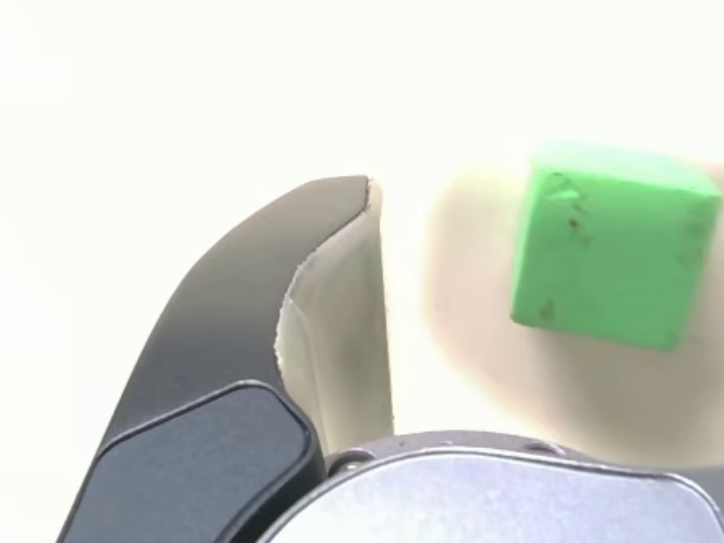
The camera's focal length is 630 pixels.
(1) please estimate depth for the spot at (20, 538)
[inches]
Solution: 11.8 in
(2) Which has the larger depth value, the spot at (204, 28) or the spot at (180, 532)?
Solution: the spot at (204, 28)
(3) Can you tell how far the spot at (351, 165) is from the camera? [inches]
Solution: 7.5 in
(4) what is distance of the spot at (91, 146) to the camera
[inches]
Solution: 8.3 in
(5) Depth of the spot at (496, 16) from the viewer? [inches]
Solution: 6.5 in
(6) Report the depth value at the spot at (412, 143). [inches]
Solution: 7.2 in
